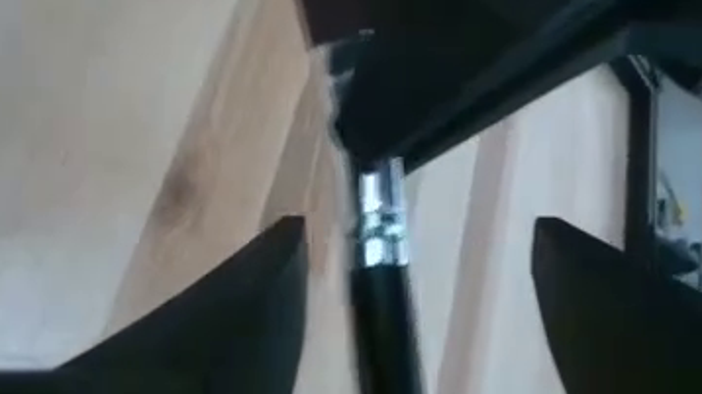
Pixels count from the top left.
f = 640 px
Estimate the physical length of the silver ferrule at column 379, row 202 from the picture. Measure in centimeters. Roughly 1.6 cm.
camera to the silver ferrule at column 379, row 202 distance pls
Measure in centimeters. It's about 9.9 cm away.
